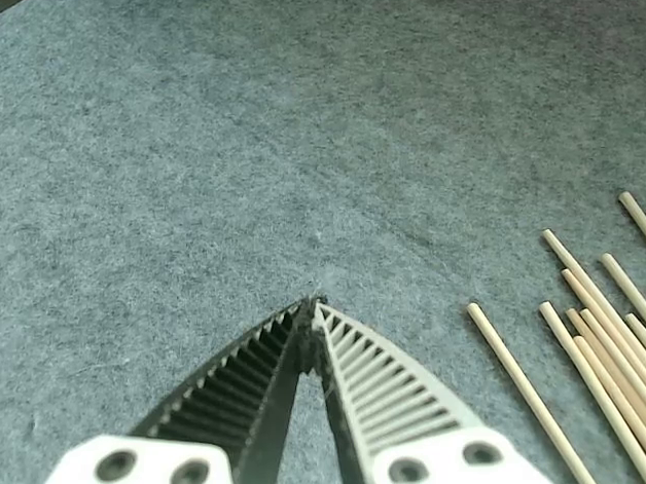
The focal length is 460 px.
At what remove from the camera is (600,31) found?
0.335 meters

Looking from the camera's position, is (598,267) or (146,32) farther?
(146,32)

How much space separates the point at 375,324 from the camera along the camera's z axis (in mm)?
225

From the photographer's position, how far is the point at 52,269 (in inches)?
9.36

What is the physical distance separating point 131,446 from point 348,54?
29.8 cm

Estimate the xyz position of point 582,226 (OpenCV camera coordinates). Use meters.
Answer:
(0.141, -0.008, 0.253)

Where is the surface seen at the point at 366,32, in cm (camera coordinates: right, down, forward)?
(3.1, -15.0, 33.3)

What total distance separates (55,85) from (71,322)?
16.8 cm

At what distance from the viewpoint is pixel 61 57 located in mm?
315

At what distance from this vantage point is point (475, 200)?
0.261m

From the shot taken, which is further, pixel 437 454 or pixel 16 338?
pixel 16 338

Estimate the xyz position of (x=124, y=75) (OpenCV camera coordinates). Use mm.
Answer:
(-130, -109, 307)

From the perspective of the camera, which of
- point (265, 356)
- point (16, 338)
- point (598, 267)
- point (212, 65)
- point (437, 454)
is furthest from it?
point (212, 65)

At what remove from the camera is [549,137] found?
285 millimetres

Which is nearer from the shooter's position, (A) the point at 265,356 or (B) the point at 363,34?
(A) the point at 265,356

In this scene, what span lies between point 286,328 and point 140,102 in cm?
22.9

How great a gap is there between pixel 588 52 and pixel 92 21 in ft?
1.154

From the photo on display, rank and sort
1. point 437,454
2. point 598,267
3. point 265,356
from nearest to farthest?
point 437,454 → point 265,356 → point 598,267

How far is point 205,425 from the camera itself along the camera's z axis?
0.086m

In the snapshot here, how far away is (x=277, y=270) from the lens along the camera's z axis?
0.783 feet

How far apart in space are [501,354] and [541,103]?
6.85 inches

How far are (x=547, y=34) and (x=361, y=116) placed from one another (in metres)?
0.158

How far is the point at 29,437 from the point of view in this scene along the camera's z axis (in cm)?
19.9
